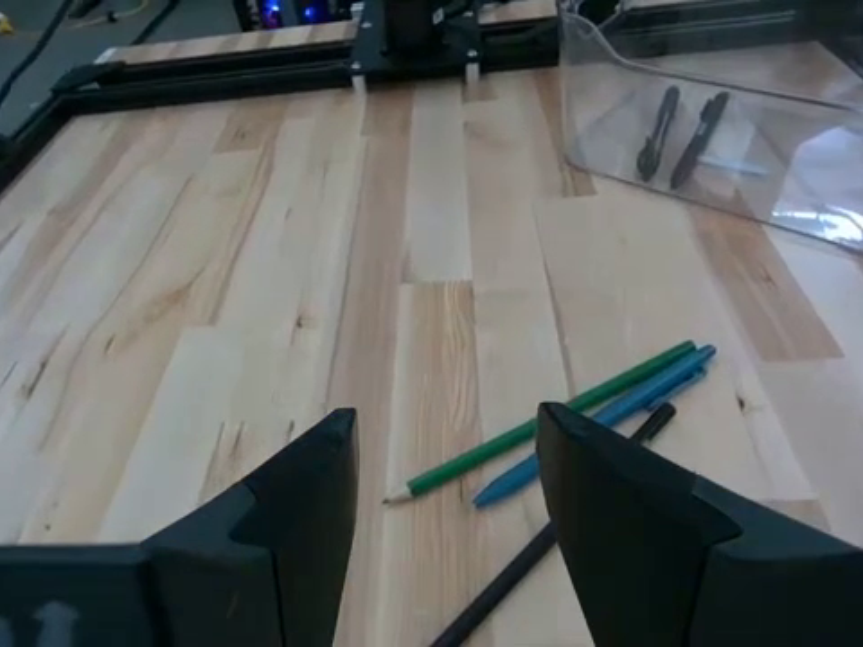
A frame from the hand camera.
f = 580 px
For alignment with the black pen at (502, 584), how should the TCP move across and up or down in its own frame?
Go 33 millimetres right and 115 millimetres down.
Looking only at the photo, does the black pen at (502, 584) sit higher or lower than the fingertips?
In the photo, the black pen at (502, 584) appears lower than the fingertips.
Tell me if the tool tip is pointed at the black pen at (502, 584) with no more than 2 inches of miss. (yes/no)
No.
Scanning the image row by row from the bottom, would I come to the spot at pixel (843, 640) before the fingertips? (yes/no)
Yes.
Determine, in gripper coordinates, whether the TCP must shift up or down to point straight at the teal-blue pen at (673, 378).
It's down.
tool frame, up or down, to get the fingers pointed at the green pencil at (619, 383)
Move the gripper down.
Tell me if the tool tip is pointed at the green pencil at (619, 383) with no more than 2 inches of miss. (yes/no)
No.
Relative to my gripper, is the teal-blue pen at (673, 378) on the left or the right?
Looks like right.
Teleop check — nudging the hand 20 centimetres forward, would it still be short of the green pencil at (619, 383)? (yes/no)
No.
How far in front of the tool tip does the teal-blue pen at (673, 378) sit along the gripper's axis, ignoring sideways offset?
The teal-blue pen at (673, 378) is 160 millimetres ahead.
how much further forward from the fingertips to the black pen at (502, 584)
82 millimetres from the fingertips.
